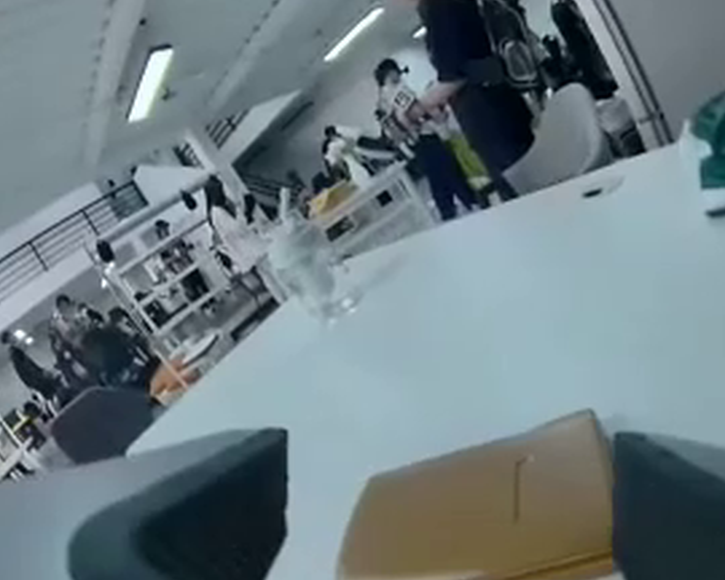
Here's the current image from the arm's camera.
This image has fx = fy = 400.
the calculator at 479,511 distance from lens	17.2 cm
the surface at 449,41 distance from lens	118.3 cm
the surface at 439,490 distance from lens	20.0 cm
